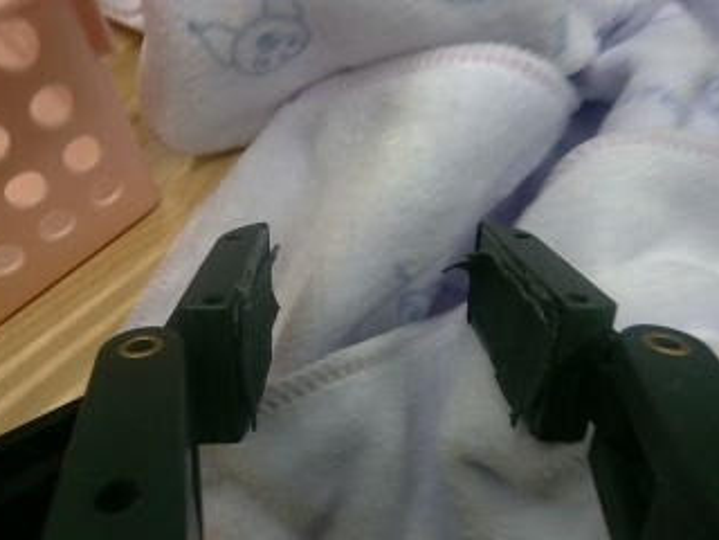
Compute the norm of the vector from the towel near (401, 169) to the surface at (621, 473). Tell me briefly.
Around 0.073m, point to point.
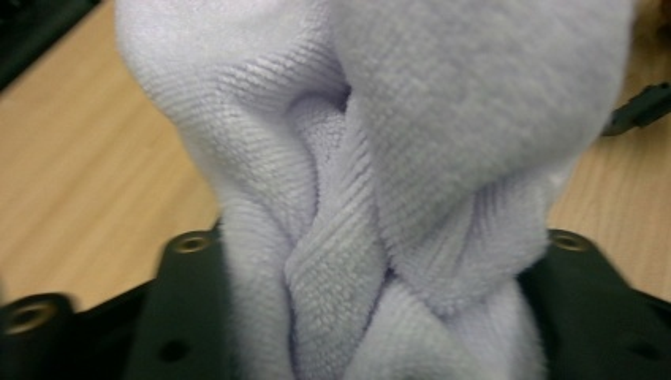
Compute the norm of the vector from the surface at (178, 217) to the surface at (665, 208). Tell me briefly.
Around 0.306m, point to point.
